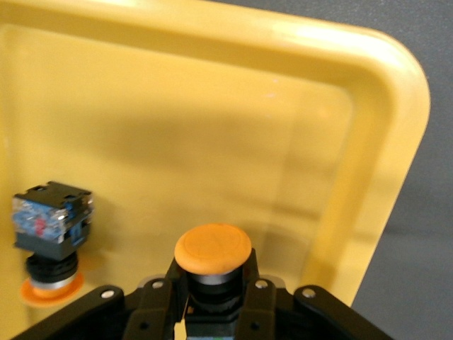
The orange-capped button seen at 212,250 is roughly 38 mm across.
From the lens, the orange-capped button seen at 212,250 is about 131 mm away.
